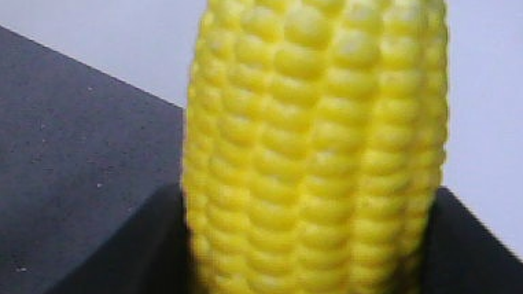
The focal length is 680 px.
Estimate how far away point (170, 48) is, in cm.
81.5
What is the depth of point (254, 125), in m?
0.09
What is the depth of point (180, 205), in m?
0.11
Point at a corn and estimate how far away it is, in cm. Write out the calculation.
Position in the image: (316, 133)
Edge pixels: (191, 80), (445, 98)
Apparent size = sqrt((445 - 191)^2 + (98 - 80)^2) = 255 px
Actual size: about 3.7 cm
Distance from the camera = focal length * actual size / apparent size = 680 * 3.7 / 255 = 9.9 cm
